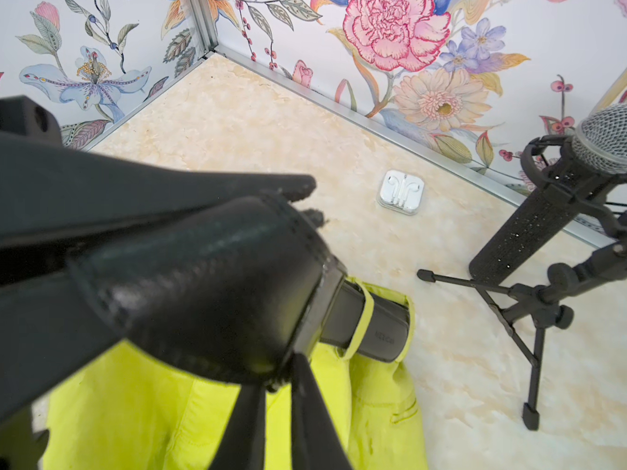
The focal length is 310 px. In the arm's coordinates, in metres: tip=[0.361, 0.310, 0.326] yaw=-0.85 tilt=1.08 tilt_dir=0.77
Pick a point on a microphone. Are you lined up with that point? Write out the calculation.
Microphone: pixel (616, 142)
Where the gripper would land, going straight down: (303, 421)
Error right in the picture ≈ 0.247 m
Error up in the picture ≈ 0.158 m
Picture right, in the arm's axes = (cos(yaw), sin(yaw)) = (cos(-0.85), sin(-0.85)) = (0.660, -0.751)
Picture up, in the arm's axes = (-sin(yaw), cos(yaw)) = (0.751, 0.660)
Move = error right * picture right + error up * picture up = 0.247 * (0.660, -0.751) + 0.158 * (0.751, 0.660) = (0.282, -0.081) m
New position = tip + move = (0.361, 0.310) + (0.282, -0.081) = (0.643, 0.229) m
Length of the move = sqrt(0.282^2 + (-0.081)^2) = 0.293 m
Lined up (within 0.02 m)? 0.293 >= 0.02, so no
